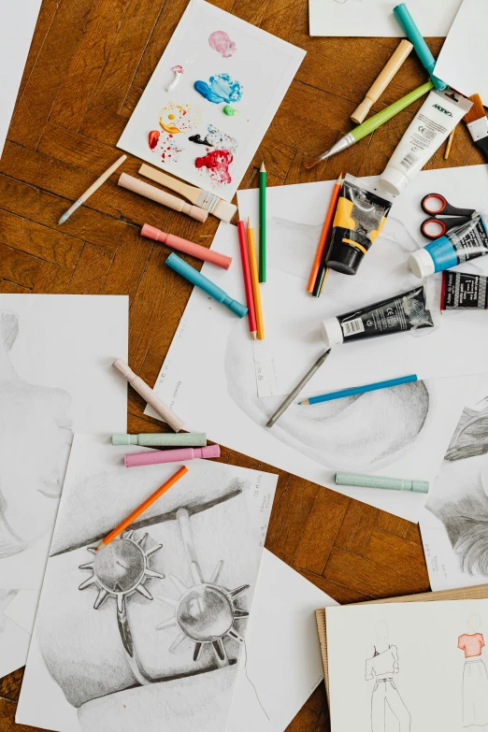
Distance (the spot at (475,408), the yellow colored pencil at (255,281))	0.4 meters.
distance camera to the teal pencil at (262,223)	1.2 meters.
the colored pencil at (247,279) z-depth	1.2 meters.
distance the spot at (117,207) to the spot at (374,104)	0.4 meters.
point-to-point distance the colored pencil at (247,279)–the spot at (59,628)	0.6 meters.
the spot at (59,628) depth from viewpoint	1.2 meters.
distance from camera to the spot at (475,408)	1.2 meters.
